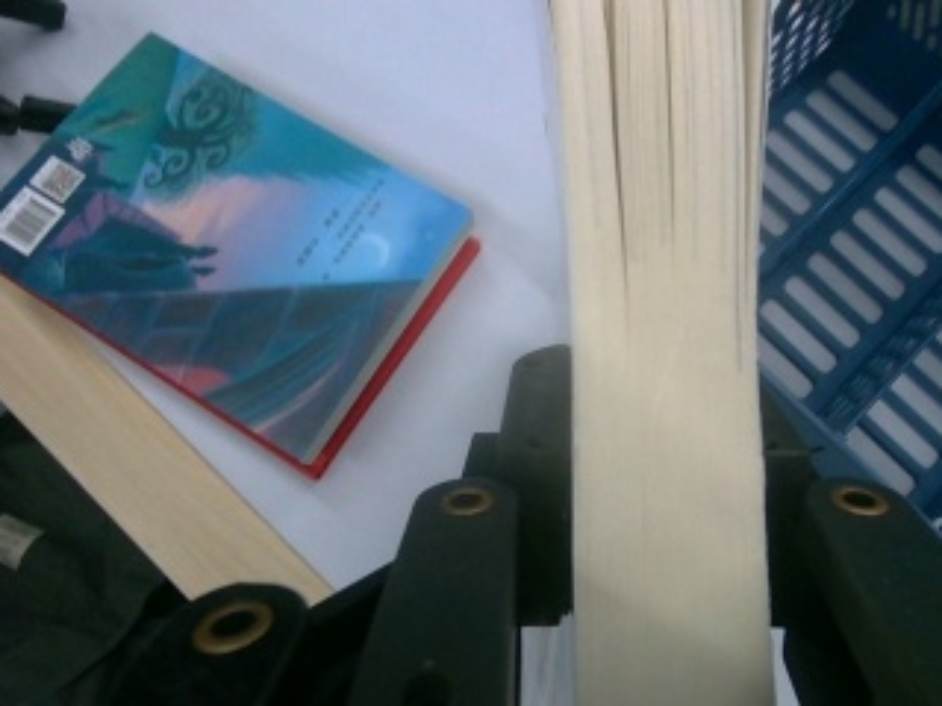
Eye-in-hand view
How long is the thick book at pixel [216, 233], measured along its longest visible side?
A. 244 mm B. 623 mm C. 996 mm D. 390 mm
A.
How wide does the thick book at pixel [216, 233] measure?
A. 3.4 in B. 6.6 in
B.
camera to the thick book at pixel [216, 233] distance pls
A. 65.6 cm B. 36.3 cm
B.
